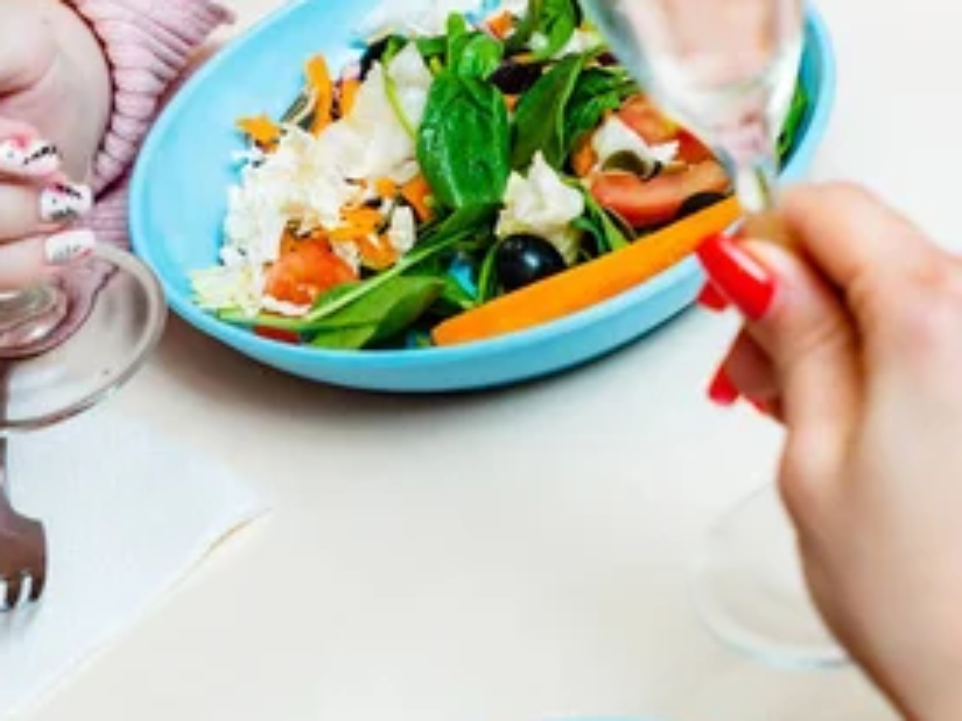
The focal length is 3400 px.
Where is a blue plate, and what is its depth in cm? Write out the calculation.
Position in the image: (271, 82)
Endpoints: (145, 152), (795, 173)
Apparent size = √((795 - 145)² + (173 - 152)²) = 650 px
Physical size ≈ 20.0 cm
Distance from the camera = focal length × physical size / apparent size = 3400 × 20.0 / 650 = 104.6 cm
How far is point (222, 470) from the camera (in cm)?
92.0
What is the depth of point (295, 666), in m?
0.857
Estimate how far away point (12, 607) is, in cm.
89.3
